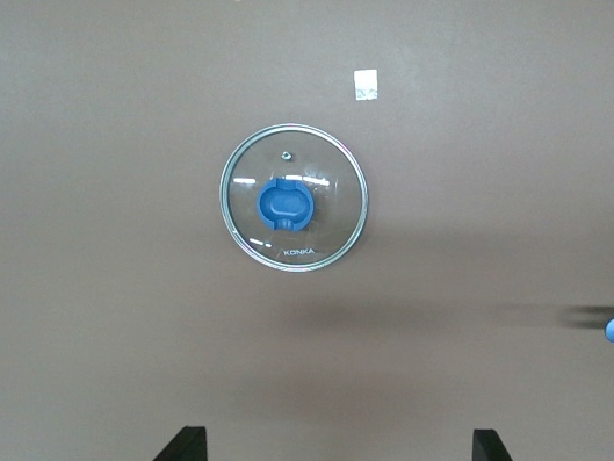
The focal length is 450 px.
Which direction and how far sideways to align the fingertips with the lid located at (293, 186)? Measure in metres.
It comes to 0.07 metres to the left.
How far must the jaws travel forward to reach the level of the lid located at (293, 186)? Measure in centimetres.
34 centimetres or so.
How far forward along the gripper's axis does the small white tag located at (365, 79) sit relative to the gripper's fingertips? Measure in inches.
14 inches forward.
